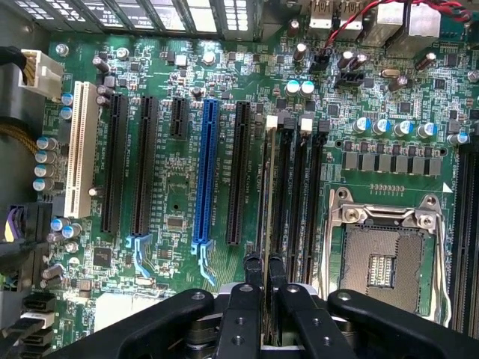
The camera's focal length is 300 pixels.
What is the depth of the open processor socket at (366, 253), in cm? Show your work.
Physical size ≈ 7.6 cm
Endpoints: (321, 250), (444, 260)
Size in the image = √((444 − 321)² + (260 − 250)²) = 123 px
Distance = focal length × physical size ÷ size in the image = 300 × 7.6 ÷ 123 = 18.5 cm
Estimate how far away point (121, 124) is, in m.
0.188
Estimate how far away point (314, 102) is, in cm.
18.9
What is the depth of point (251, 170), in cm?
19.1
